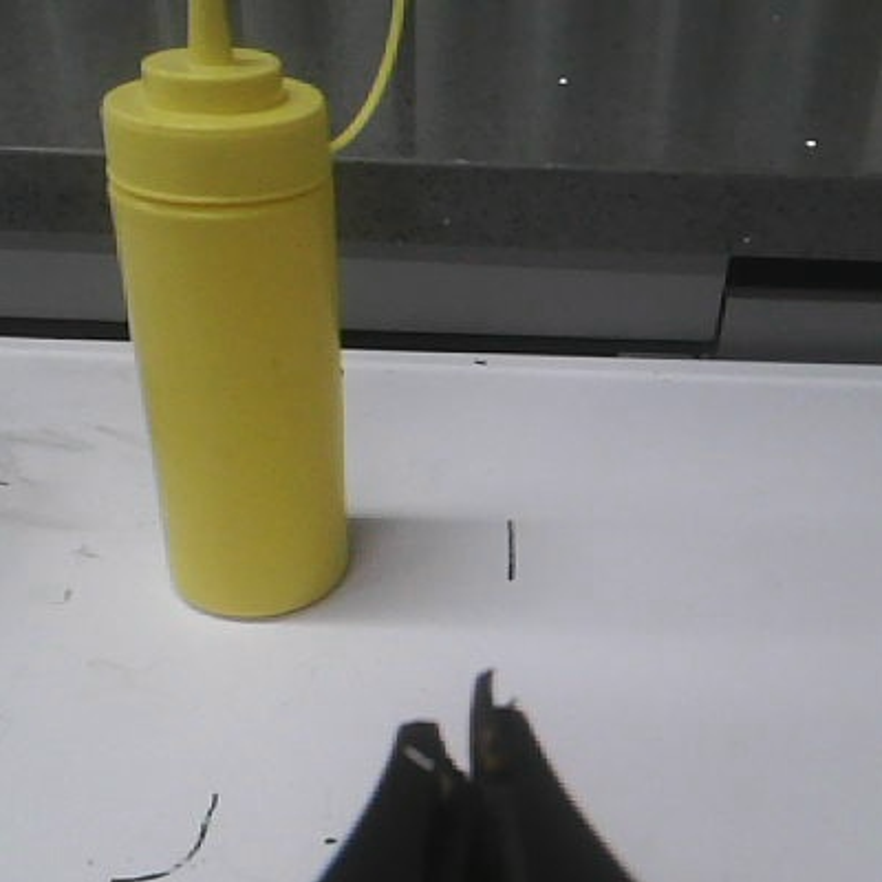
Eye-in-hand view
How much must you move, and which ways, to put your fingers on the seasoning bottle? Reply in plain English.
65 mm to the left, 9 mm up and 204 mm forward in the gripper frame.
